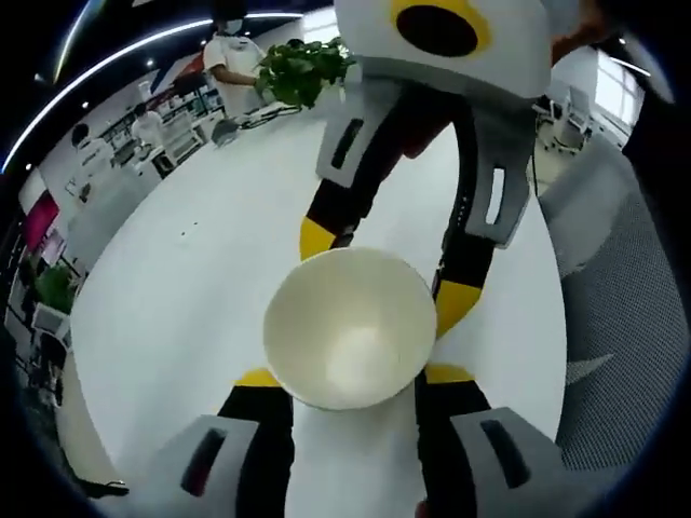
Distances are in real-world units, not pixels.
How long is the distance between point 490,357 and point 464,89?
212 mm

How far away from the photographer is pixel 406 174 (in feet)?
1.185

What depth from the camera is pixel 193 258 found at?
1.053ft

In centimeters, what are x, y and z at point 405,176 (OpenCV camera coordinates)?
(9.1, -14.2, 35.7)

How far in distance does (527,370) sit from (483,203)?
0.187m

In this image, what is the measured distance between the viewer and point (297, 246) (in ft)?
0.967

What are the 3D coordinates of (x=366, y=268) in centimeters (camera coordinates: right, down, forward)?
(0.7, 0.3, 11.1)

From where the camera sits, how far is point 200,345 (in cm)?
22.2

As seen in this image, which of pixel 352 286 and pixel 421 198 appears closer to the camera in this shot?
pixel 352 286

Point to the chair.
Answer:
(621,291)

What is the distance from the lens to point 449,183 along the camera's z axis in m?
0.330

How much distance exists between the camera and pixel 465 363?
0.575 feet

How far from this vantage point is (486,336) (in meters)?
0.186

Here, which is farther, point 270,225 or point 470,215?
point 270,225

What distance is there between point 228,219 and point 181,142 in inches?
112.27

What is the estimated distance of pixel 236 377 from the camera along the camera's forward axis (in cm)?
19.7

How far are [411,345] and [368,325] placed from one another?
24 millimetres

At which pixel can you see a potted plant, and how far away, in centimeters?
(297, 71), 47.6 centimeters

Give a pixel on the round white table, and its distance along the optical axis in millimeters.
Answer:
[162, 270], 322 millimeters
